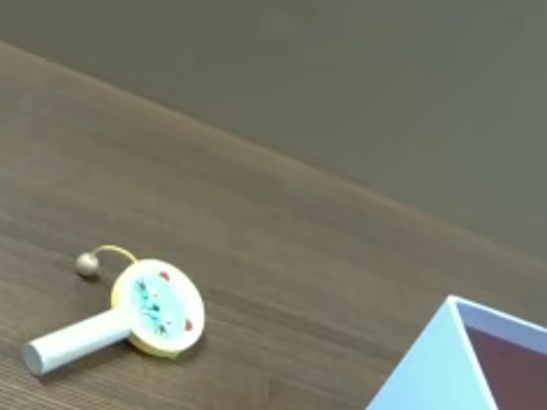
(1) Find the depth of the point at (353, 262). Tell me briefly.
Solution: Roughly 21.0 in.
(2) The point at (283, 367) is how far from the camera? Tell me briefly.
Solution: 15.9 in or so.
(3) how far away is the point at (168, 408) from the camera in this shot
Tell me briefly.
Solution: Depth: 13.4 in.
(4) Need the farther of the point at (128, 249) and the point at (214, 376) from the camera. Tell me briefly.
Solution: Probably the point at (128, 249).
(5) Guess how far the point at (1, 193) is from the lens. Tell me briefly.
Solution: That's 16.3 in.
(6) Depth reading at the point at (534, 63)? Tell me briefly.
Solution: I'd say 23.6 in.
